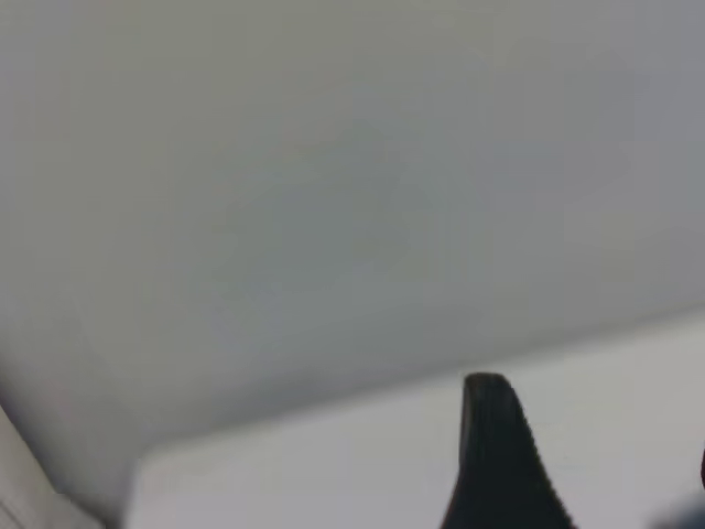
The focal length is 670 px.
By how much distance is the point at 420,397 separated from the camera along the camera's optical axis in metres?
0.80

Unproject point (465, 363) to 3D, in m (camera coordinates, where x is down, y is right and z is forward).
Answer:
(0.111, 0.129, 0.823)

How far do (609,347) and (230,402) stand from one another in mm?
459

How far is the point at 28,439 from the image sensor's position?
33.02 inches

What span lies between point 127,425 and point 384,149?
19.06 inches

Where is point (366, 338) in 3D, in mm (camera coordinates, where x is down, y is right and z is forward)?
(80, 8, 800)

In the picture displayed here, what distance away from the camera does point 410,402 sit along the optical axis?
80.1 cm

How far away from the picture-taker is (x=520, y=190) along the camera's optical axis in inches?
27.12

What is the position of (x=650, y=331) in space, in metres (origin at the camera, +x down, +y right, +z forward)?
(0.069, 0.336, 0.786)

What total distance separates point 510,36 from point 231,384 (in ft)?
1.65

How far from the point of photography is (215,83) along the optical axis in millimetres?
580

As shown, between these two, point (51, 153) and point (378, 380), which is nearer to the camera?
point (51, 153)

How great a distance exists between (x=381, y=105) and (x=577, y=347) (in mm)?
383

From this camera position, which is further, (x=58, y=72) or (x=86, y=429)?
(x=86, y=429)

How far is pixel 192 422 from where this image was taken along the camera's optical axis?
33.73 inches

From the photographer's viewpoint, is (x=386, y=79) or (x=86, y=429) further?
(x=86, y=429)

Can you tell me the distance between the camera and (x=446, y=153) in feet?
2.13

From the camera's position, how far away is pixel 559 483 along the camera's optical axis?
26.66 inches

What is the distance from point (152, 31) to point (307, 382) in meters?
0.45

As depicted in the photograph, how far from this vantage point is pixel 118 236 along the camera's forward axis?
0.67 meters

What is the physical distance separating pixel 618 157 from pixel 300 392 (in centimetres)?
45.9
